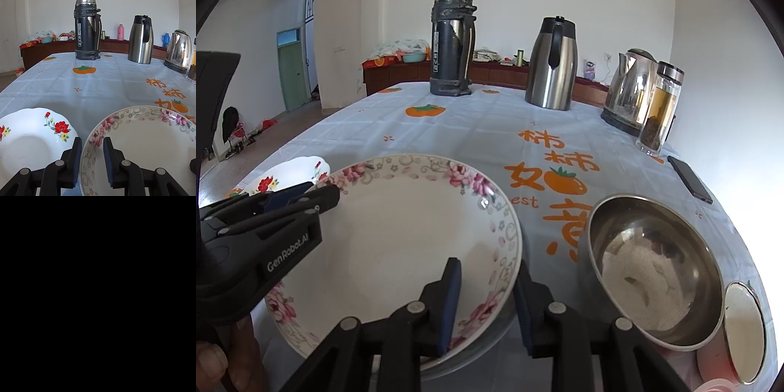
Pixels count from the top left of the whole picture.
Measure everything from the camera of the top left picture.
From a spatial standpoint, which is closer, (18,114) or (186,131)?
(186,131)

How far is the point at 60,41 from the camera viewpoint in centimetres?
214.8

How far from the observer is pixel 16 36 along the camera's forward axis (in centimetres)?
224.9

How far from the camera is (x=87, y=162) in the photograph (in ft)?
0.326

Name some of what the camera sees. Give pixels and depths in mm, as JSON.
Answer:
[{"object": "black thermos", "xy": [87, 29], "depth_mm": 480}, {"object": "pink-flowered plate", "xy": [149, 147], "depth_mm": 139}]

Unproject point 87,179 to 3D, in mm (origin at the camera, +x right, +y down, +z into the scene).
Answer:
(-9, 71, 85)

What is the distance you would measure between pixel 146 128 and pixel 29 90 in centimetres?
31.7

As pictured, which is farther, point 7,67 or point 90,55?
point 7,67

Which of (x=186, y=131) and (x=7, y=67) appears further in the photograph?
(x=7, y=67)

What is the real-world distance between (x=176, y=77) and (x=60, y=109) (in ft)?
1.651

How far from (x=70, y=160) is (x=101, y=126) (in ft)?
0.212

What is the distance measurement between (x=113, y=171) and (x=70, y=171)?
1.12 inches

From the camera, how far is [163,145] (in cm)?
13.7

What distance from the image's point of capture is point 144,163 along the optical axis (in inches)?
4.84

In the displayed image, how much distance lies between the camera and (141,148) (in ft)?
0.454

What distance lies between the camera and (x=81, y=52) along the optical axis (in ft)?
1.782

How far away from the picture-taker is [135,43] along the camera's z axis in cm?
52.1

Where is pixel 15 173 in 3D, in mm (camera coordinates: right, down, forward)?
(-116, 103, 107)
